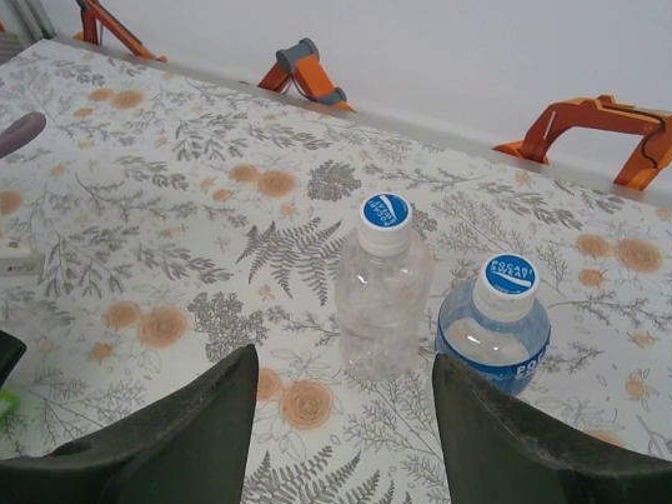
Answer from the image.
To line up with the labelled bottle at (508, 278), should the gripper sidestep left or right?
right
Does the blue-labelled bottle at (495, 338) have to move left or right to be centred horizontally in the picture?
left
